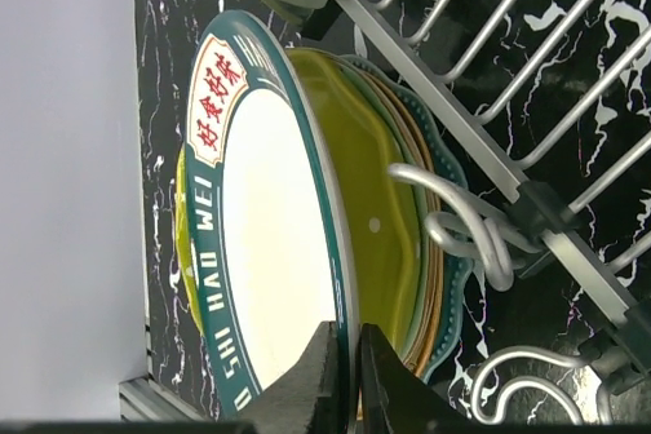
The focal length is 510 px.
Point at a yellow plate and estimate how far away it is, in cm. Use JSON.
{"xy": [381, 216], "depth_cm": 19.9}
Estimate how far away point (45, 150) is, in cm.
50.8
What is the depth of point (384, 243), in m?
0.200
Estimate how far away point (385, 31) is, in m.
0.186
